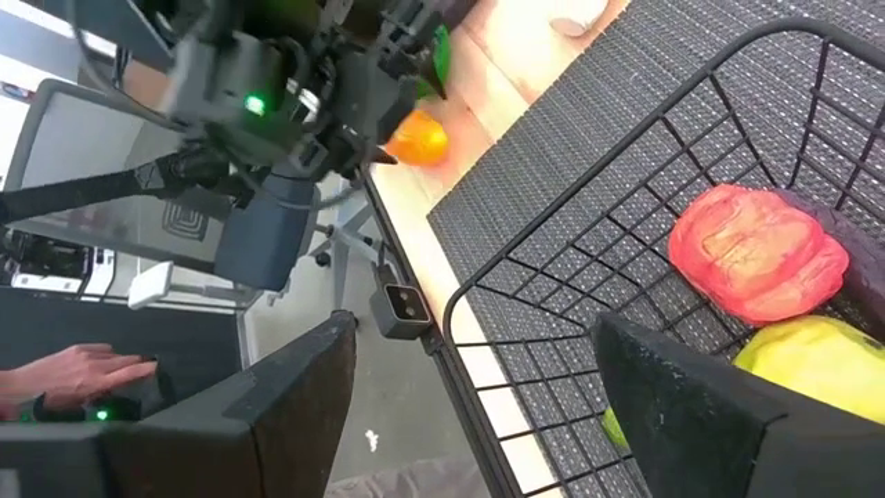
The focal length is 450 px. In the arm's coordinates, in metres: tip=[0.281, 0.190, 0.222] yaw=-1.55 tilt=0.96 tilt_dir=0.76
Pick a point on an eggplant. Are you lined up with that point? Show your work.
Eggplant: at (864, 274)
Spot straight below the gripper: (722, 361)
Gap right in the picture ≈ 0.073 m
Gap up in the picture ≈ 0.038 m
Picture right, in the arm's axes = (cos(yaw), sin(yaw)) = (cos(-1.55), sin(-1.55)) = (0.021, -1.000)
Picture up, in the arm's axes = (-sin(yaw), cos(yaw)) = (1.000, 0.021)
Move = gap right · picture right + gap up · picture up = 0.073 · (0.021, -1.000) + 0.038 · (1.000, 0.021) = (0.040, -0.072) m
Goal = tip + move = (0.281, 0.190) + (0.040, -0.072) = (0.321, 0.118) m
Distance to move = √(0.040² + (-0.072)²) = 0.082 m
Lined up (within 0.02 m)? 0.082 ≥ 0.02, so no
